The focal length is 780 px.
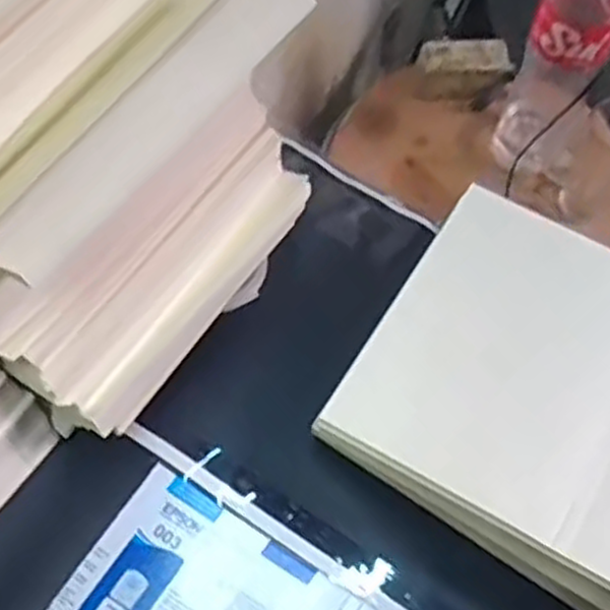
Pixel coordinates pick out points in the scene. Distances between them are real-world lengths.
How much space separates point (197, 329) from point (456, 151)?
22.34 inches

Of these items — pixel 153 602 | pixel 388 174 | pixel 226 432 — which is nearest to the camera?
pixel 153 602

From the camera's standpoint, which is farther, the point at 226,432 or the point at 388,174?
the point at 388,174

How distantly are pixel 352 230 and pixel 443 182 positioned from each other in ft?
1.265

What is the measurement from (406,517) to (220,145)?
0.279m

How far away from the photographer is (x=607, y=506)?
0.546 metres

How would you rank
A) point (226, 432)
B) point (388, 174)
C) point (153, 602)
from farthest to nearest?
point (388, 174) → point (226, 432) → point (153, 602)

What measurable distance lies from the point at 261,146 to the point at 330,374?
17.9cm

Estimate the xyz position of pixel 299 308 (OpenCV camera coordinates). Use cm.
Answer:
(-0.4, 0.5, 63.7)

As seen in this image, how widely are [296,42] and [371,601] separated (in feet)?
2.300

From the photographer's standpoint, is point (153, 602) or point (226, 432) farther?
point (226, 432)

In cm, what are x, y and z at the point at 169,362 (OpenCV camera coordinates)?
(-9.4, 4.1, 54.0)

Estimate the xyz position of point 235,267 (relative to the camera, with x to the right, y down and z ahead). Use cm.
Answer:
(-4.9, -2.4, 56.1)

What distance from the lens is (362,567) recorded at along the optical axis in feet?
1.700

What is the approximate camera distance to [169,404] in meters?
0.577

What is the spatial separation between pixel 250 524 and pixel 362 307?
0.197 metres

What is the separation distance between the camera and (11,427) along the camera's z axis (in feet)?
1.631

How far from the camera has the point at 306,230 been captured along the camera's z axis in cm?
66.7

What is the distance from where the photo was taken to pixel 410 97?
1.008 meters

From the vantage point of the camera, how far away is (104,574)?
0.510 meters

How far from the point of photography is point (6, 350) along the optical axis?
0.425 meters

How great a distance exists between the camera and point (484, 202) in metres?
0.579
